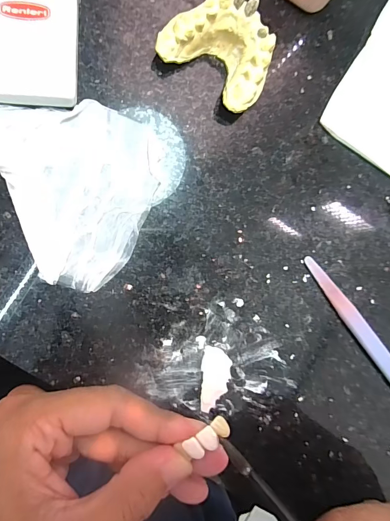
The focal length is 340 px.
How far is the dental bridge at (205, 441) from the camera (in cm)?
14.2
